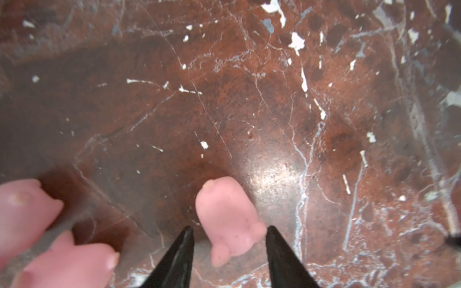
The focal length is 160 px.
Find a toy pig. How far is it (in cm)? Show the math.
Location: (234, 228)
Endpoints: (205, 182), (243, 253)
Apparent size = √((243 − 205)² + (253 − 182)²) = 81 px
Real size ≈ 4.1 cm
Depth = focal length × real size ÷ apparent size = 160 × 4.1 ÷ 81 = 8.1 cm
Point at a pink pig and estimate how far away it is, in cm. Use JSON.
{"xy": [71, 266], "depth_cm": 8.6}
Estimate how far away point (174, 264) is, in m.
0.066
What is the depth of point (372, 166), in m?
0.118
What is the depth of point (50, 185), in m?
0.097
